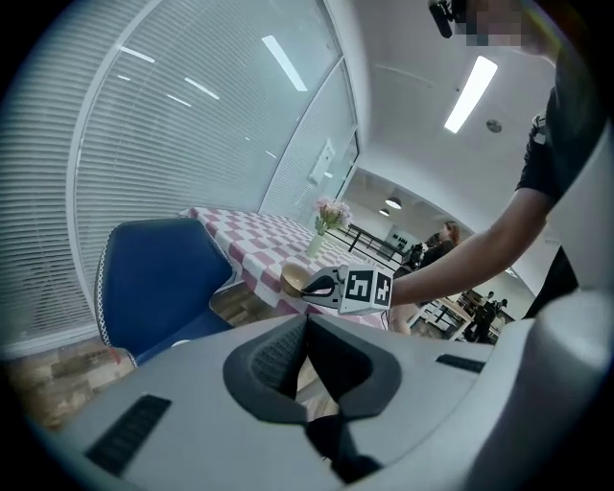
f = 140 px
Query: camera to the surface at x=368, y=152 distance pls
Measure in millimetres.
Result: 2769 millimetres.
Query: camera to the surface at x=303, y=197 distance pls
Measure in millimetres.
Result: 1690 millimetres.
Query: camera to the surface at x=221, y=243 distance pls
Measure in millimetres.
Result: 538 millimetres.
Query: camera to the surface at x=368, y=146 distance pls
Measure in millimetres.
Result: 2744 millimetres.
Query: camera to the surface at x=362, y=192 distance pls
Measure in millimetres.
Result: 4420 millimetres.
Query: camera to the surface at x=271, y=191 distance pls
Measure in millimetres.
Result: 1148 millimetres.
